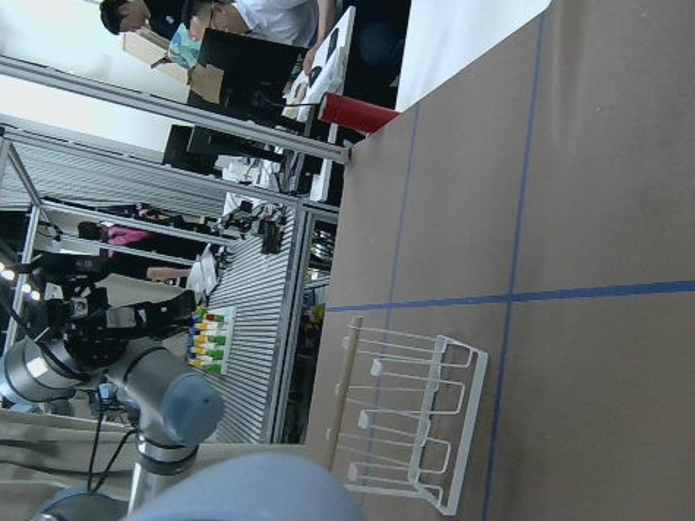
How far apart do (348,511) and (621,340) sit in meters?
0.58

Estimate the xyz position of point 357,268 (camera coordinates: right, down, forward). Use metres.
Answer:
(0.022, 0.018, 1.490)

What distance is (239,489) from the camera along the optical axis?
0.505 ft

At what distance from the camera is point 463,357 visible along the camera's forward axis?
3.191ft

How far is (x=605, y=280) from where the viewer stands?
0.72 m

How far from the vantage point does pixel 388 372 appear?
3.965ft

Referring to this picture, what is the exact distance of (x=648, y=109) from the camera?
71.0 cm

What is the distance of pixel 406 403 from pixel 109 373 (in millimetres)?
498

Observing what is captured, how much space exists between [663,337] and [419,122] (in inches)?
30.99

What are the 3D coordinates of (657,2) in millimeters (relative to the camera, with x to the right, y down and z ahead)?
(327, -273, 729)

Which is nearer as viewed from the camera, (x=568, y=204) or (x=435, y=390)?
(x=568, y=204)

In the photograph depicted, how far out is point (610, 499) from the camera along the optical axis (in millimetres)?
647

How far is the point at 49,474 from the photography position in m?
1.86

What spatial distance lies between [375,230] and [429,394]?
1.612 ft

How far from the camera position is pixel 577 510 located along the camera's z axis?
2.259 ft

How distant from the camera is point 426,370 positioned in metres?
1.06

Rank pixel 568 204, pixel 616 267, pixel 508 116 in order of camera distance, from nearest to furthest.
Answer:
pixel 616 267
pixel 568 204
pixel 508 116

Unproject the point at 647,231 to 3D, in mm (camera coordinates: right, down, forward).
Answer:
(297, -28, 676)

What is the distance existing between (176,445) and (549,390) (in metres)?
0.46

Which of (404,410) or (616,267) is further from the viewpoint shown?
(404,410)

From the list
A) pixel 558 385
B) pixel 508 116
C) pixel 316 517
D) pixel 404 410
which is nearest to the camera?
pixel 316 517

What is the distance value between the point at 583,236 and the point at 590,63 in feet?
0.71

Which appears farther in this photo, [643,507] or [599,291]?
[599,291]
